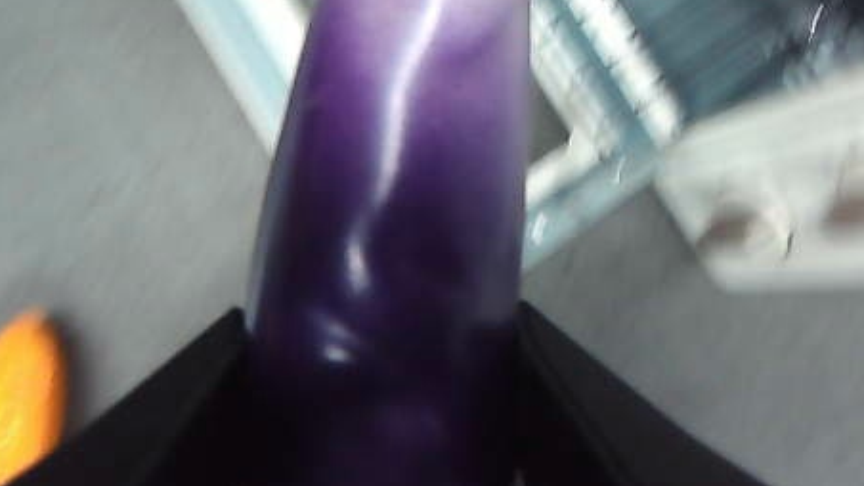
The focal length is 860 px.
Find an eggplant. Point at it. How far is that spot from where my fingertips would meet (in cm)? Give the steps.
Where the fingertips would meet: at (381, 334), depth ≈ 12.3 cm
Eggplant: at (379, 483), depth ≈ 9.1 cm
Ahead = object depth - fingertip depth = 9.1 - 12.3 = -3.2 cm
Right of the fingertips ≈ 0.0 cm
Down from the fingertips ≈ 0.8 cm
Total distance = √(ahead² + right² + down²) = √((-3.2)² + 0.0² + 0.8²) = 3.3 cm
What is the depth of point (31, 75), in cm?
39.3
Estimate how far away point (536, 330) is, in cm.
11.1
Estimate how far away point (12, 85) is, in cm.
39.0
